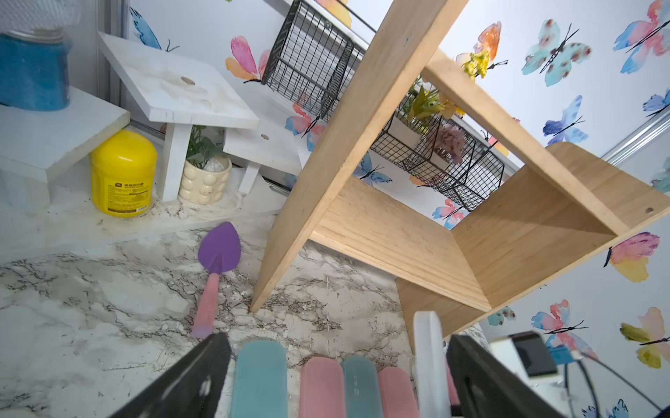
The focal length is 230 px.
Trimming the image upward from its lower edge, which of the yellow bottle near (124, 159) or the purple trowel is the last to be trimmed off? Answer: The yellow bottle
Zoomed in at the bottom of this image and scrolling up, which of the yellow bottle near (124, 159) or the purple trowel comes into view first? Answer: The purple trowel
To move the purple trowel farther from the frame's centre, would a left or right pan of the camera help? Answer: Right
